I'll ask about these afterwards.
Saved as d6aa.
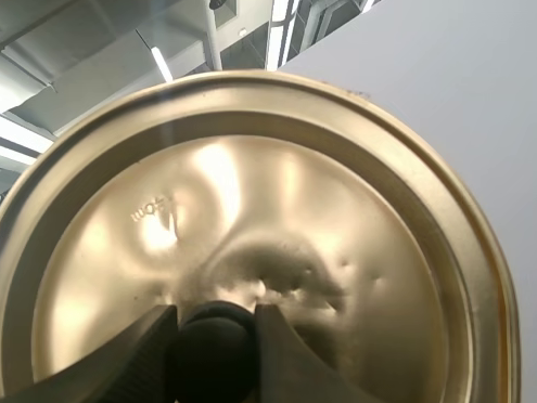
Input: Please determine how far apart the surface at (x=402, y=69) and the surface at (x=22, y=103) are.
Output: Going straight from the surface at (x=402, y=69) to the surface at (x=22, y=103) covers 1.87 m.
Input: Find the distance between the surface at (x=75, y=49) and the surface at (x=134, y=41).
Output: The Euclidean distance from the surface at (x=75, y=49) to the surface at (x=134, y=41) measures 0.25 m.
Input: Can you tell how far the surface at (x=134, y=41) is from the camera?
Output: The surface at (x=134, y=41) lies at roughly 1.81 m from the camera.
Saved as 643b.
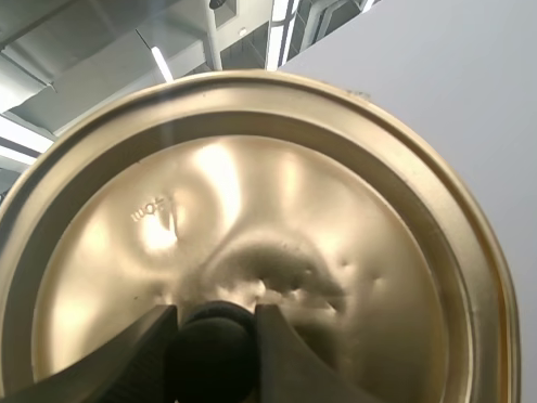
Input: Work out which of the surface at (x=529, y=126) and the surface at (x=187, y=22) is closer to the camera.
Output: Comparing the surface at (x=529, y=126) with the surface at (x=187, y=22), the nearer to the camera is the surface at (x=529, y=126).
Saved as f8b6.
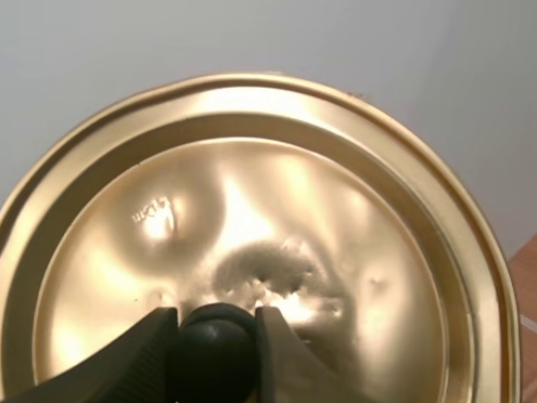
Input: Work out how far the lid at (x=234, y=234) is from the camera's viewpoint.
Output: From the viewpoint of this photo, the lid at (x=234, y=234) is 0.14 m away.
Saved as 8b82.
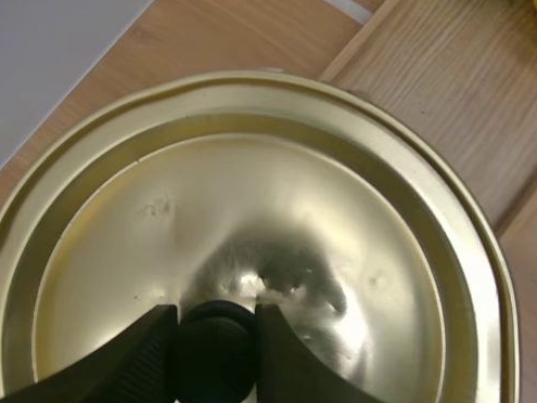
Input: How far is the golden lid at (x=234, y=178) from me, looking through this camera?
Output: The image puts the golden lid at (x=234, y=178) at a depth of 0.14 m.
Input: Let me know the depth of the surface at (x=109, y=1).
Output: The surface at (x=109, y=1) lies at roughly 0.33 m from the camera.
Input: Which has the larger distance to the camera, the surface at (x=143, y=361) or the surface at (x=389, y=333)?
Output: Of the surface at (x=143, y=361) and the surface at (x=389, y=333), the more distant from the viewpoint is the surface at (x=389, y=333).
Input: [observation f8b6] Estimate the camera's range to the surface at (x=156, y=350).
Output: The estimated depth of the surface at (x=156, y=350) from the camera is 0.10 m.
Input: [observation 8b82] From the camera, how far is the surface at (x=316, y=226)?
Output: The camera is separated from the surface at (x=316, y=226) by 0.14 m.
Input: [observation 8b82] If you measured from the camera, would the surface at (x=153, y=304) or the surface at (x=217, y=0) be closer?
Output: Of the surface at (x=153, y=304) and the surface at (x=217, y=0), the shallower in depth is the surface at (x=153, y=304).
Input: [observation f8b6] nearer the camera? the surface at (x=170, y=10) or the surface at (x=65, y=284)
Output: Between the surface at (x=65, y=284) and the surface at (x=170, y=10), the nearer to the camera turns out to be the surface at (x=65, y=284).
